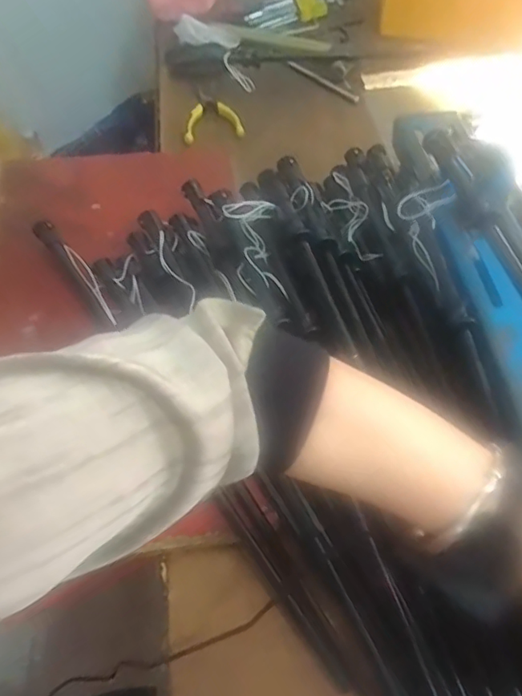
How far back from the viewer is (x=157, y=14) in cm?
99.6

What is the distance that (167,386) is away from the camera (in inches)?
8.70

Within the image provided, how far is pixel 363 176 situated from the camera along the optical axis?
0.585 metres

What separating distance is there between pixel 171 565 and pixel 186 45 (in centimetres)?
86.5

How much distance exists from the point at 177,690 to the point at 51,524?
0.282 meters

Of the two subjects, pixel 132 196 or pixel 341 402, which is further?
pixel 132 196

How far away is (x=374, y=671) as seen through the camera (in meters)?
0.387

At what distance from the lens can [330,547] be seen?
43.0 centimetres

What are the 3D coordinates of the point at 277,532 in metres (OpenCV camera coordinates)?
(0.014, 0.153, 0.448)

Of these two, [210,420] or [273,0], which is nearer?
[210,420]

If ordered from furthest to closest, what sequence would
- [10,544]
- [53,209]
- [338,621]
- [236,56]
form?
[236,56] → [53,209] → [338,621] → [10,544]

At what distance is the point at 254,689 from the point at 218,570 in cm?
9.1

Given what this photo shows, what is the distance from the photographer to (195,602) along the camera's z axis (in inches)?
17.10

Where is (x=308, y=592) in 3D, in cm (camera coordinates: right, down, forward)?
(3.8, 19.3, 42.4)

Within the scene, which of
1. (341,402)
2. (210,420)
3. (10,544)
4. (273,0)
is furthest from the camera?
(273,0)

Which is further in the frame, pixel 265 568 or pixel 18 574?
pixel 265 568

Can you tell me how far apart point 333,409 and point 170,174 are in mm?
578

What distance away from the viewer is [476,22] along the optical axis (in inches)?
41.17

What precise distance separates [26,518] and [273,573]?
0.294 m

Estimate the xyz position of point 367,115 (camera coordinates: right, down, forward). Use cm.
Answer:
(16.5, -34.8, 84.7)

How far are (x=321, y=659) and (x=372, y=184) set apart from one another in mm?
448

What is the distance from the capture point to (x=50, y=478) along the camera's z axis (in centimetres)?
19.4

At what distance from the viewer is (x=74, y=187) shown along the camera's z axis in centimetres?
71.0
